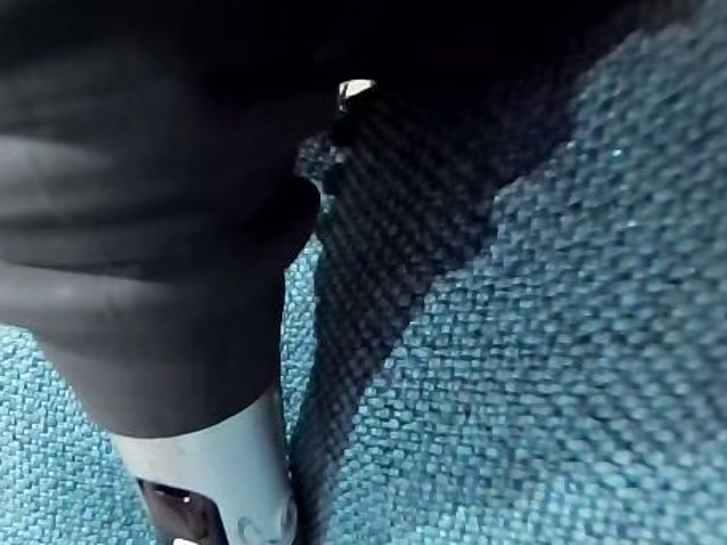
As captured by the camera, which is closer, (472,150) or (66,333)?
(66,333)

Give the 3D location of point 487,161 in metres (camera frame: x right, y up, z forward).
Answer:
(0.018, 0.016, 0.074)

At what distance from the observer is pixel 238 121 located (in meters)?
0.051

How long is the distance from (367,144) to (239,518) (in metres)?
0.064

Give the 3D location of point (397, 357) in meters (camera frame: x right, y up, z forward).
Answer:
(0.005, -0.013, 0.074)

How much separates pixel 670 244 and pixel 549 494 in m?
0.035

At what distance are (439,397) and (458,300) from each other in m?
0.015

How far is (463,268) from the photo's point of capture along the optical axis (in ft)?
0.236

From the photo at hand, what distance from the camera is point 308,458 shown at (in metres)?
0.080

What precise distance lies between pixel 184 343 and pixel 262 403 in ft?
0.055

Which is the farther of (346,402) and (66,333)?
(346,402)

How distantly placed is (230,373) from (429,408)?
0.098 ft

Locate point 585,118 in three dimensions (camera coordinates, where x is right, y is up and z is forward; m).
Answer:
(0.030, 0.020, 0.070)

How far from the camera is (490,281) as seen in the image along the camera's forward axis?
0.230 ft

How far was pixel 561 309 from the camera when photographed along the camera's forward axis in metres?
0.066

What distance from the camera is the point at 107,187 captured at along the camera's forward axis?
1.86 inches

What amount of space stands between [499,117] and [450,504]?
0.057 meters

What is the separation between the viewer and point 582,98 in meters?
0.071

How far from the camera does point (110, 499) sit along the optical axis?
87 millimetres

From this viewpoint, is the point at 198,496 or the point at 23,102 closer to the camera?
the point at 23,102

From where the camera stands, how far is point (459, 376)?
7.0 centimetres
